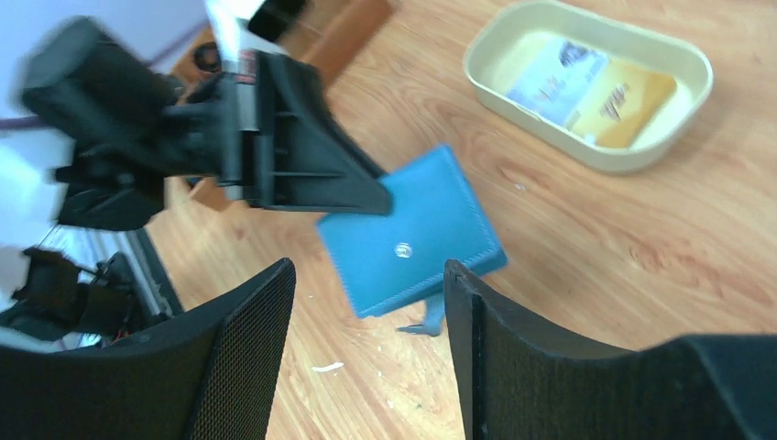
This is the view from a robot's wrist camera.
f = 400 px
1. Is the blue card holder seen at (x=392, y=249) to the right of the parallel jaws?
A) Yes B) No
A
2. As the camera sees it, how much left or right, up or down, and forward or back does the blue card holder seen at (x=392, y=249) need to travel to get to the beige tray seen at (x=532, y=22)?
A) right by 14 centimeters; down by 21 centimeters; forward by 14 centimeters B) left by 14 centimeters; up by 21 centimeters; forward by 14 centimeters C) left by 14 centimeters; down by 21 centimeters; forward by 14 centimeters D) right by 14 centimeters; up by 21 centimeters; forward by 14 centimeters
D
